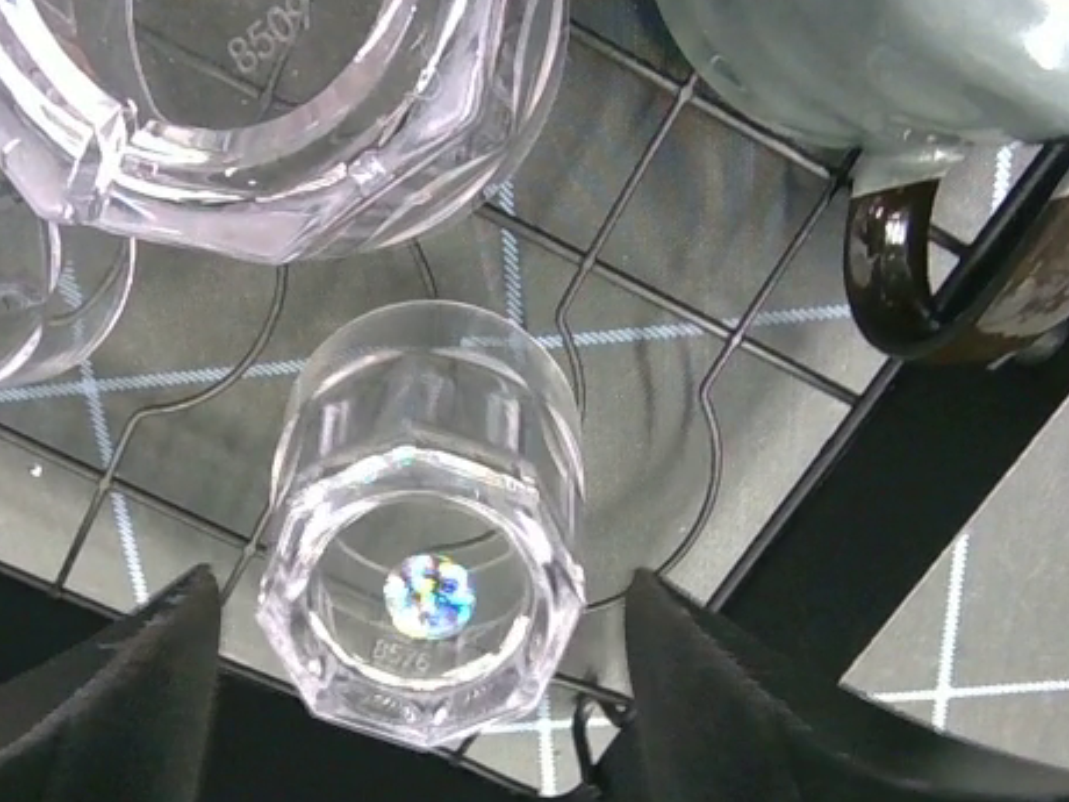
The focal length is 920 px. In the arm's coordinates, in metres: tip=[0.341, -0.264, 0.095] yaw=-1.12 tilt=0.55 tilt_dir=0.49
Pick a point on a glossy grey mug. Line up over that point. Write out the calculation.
Glossy grey mug: at (912, 40)
Spot straight below the gripper: (420, 593)
Error right in the image: about 0.053 m
Error up in the image: about 0.080 m
Image right, in the arm's axes = (cos(yaw), sin(yaw)) = (cos(-1.12), sin(-1.12)) = (0.436, -0.900)
Image up, in the arm's axes = (-sin(yaw), cos(yaw)) = (0.900, 0.436)
Move = error right * image right + error up * image up = 0.053 * (0.436, -0.900) + 0.080 * (0.900, 0.436) = (0.095, -0.013) m
Target = tip + move = (0.341, -0.264) + (0.095, -0.013) = (0.436, -0.277) m
Distance to move = sqrt(0.095^2 + (-0.013)^2) = 0.096 m
Already lined up (within 0.02 m)? 0.096 >= 0.02, so no
